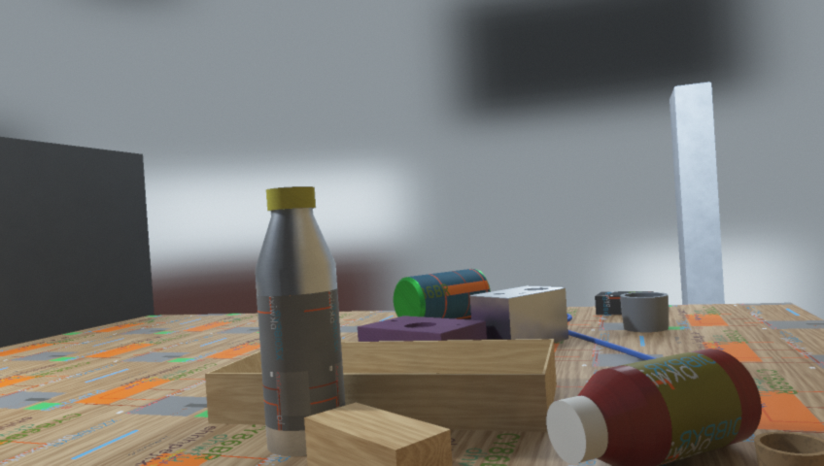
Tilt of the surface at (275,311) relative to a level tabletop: 90 deg
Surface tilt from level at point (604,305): 90 deg
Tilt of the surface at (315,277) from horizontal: 90 deg
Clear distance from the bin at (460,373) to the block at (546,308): 4.4 inches
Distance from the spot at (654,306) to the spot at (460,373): 10.8 inches
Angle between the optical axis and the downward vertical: 89 deg
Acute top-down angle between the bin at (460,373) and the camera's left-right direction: 16 deg
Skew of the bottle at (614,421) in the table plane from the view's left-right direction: 24 deg
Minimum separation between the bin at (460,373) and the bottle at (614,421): 1.6 inches
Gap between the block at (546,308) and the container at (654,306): 2.9 inches
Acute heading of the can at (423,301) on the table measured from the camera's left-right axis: 37 deg
